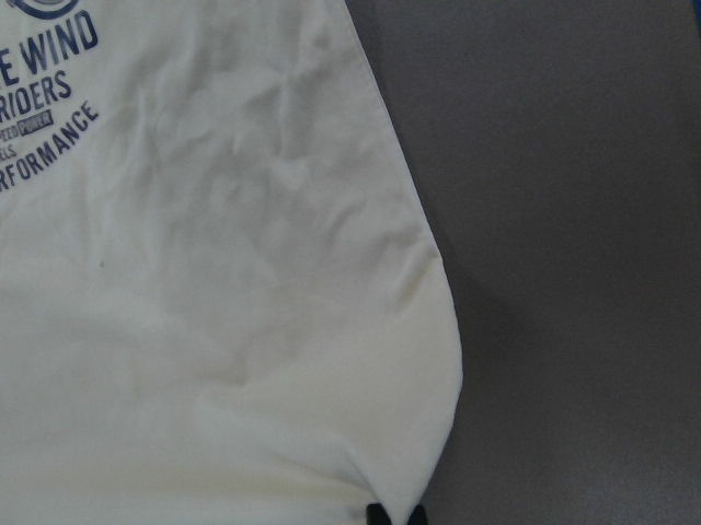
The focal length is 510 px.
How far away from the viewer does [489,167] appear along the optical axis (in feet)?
0.666

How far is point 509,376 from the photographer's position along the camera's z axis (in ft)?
0.678

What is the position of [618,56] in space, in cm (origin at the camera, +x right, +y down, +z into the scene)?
(10.1, -7.8, 19.2)

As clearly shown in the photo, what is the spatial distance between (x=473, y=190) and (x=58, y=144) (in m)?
0.189

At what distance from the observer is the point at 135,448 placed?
0.234 m

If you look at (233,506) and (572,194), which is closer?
(572,194)

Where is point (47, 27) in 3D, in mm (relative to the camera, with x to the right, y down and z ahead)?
(-140, -107, 232)

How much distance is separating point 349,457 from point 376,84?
15.2 centimetres

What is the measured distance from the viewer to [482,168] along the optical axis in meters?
0.203

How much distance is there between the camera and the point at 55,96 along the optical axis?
233mm

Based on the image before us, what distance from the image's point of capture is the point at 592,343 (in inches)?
7.89

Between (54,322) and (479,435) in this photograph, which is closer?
(479,435)

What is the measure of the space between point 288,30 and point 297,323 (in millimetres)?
124

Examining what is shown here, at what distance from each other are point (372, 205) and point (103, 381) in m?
0.150

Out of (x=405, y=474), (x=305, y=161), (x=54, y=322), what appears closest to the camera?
(x=405, y=474)

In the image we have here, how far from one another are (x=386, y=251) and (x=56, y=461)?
188mm

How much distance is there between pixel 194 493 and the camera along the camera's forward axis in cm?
23.0

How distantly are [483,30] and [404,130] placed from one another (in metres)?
0.049

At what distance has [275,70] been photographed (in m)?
0.213

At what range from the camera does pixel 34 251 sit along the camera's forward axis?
0.784 ft

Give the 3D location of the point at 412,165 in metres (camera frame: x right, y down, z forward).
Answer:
(0.025, -0.039, 0.208)

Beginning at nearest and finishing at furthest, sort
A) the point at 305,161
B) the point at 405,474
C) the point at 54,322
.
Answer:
the point at 405,474
the point at 305,161
the point at 54,322

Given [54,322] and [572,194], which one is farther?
[54,322]
